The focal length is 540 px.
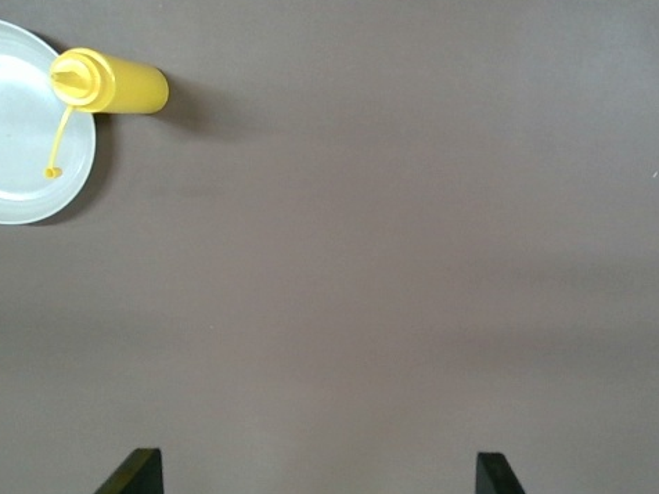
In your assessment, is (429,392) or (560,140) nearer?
(560,140)

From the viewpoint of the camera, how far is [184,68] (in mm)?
551

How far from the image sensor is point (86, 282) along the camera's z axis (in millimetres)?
611

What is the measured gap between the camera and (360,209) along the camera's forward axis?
576 mm

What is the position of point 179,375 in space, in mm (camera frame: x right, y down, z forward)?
(-176, 152, 633)

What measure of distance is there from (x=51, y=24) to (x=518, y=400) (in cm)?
64.5

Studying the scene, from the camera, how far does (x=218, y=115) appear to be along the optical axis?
560 mm

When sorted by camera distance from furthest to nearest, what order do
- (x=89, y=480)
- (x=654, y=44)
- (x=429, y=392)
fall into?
(x=89, y=480)
(x=429, y=392)
(x=654, y=44)

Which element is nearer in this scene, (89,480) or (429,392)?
(429,392)

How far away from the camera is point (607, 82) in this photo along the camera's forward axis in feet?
1.756

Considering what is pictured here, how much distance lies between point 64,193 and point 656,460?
756 mm

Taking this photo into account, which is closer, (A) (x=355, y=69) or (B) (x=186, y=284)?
(A) (x=355, y=69)

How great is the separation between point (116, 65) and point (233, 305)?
27.8 centimetres

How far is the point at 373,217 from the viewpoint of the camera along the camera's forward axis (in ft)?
1.897

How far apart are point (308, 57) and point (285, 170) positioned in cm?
11.5

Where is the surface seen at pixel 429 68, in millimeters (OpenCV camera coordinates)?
(101, -179, 540)

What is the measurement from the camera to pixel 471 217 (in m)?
0.573

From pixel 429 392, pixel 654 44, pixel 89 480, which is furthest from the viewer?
pixel 89 480

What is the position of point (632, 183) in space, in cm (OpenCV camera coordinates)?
(32.4, -6.8, 55.7)

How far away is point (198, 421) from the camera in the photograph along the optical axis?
2.119ft

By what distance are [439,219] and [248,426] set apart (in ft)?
1.104

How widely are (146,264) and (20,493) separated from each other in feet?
1.164

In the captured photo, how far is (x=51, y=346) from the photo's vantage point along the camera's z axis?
24.85 inches
